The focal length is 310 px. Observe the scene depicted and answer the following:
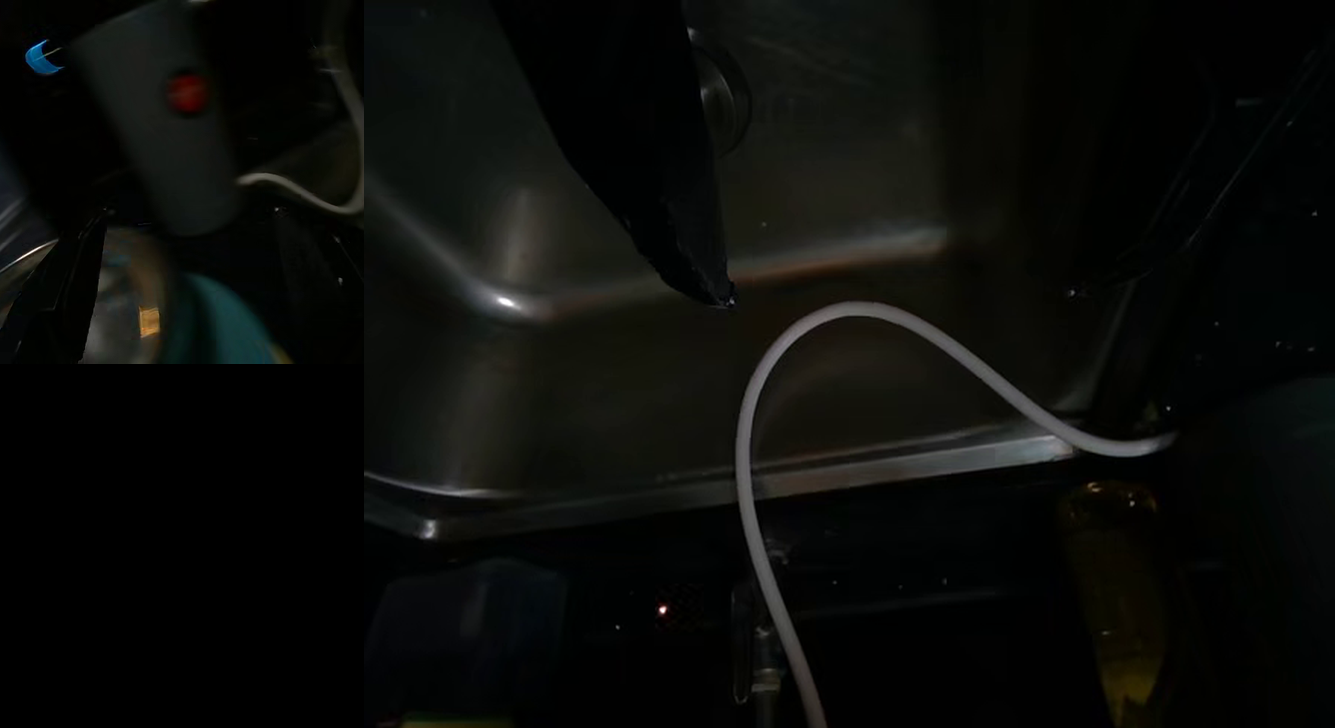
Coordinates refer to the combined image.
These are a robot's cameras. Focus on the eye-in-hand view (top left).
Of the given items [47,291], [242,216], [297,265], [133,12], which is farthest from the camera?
[242,216]

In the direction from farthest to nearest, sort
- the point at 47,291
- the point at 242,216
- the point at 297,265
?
the point at 242,216
the point at 297,265
the point at 47,291

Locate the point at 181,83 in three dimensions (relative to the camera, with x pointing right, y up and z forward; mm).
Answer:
(-1, 96, 296)

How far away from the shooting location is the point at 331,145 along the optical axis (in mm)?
495

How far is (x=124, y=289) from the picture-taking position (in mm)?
189

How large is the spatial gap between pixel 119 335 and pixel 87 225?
112 millimetres

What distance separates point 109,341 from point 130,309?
0.068ft

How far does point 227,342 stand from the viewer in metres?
0.182

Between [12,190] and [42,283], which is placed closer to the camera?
[42,283]

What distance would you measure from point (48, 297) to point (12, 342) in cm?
1.1

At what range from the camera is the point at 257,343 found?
0.587 feet

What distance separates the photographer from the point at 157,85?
0.972 feet

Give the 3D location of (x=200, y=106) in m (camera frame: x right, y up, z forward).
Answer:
(0.018, 0.076, 0.309)

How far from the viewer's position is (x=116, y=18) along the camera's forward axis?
274mm

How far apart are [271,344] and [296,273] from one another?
0.369ft

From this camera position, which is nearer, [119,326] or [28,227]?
[119,326]

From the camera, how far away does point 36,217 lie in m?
0.323

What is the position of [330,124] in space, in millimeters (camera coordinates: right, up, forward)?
(249, 96, 522)

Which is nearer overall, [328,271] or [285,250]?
[328,271]

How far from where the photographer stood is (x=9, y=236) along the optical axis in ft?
0.958

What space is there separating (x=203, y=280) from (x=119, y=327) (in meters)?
0.081

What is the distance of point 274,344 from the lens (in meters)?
0.180
